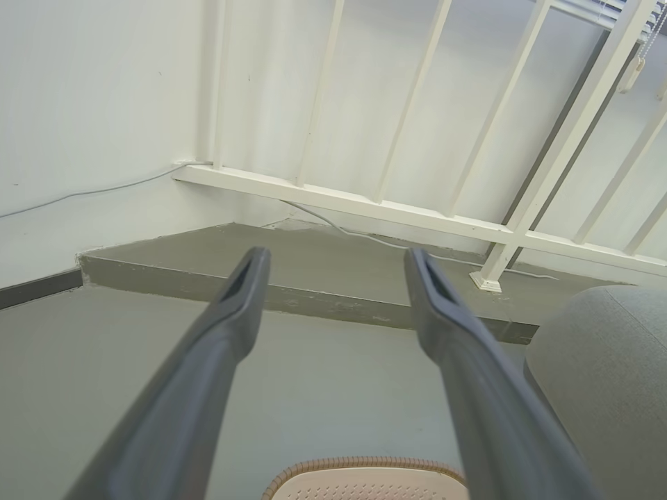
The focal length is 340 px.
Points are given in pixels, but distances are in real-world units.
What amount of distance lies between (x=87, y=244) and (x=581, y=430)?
95.3cm

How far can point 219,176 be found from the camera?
0.732 meters

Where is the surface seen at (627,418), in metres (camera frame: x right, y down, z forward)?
(0.419, 0.241, 0.476)

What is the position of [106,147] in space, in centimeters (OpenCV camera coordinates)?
(-41.3, -18.7, 58.7)

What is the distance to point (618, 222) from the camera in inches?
37.46

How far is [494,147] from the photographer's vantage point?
39.11 inches

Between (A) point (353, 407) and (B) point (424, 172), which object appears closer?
(A) point (353, 407)

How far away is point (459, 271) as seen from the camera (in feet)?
3.280

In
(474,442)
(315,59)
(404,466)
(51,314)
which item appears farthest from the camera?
(315,59)

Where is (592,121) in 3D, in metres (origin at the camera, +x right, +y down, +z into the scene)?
(0.634, -0.314, 0.811)

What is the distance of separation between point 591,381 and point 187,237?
85.1 centimetres

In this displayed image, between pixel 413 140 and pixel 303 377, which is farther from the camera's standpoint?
pixel 413 140

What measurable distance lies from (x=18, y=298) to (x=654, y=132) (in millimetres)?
1407

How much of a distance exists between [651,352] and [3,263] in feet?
3.457

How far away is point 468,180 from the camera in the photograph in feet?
2.613

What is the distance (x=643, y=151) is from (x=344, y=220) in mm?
767

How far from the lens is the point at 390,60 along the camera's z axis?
0.861 m

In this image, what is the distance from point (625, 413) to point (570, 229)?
745 millimetres

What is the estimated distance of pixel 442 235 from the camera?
3.577 ft

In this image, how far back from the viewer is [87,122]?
0.543m

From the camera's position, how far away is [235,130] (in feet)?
2.540

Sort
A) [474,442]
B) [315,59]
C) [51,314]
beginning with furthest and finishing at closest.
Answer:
[315,59], [51,314], [474,442]

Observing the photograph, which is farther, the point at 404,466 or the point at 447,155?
the point at 447,155
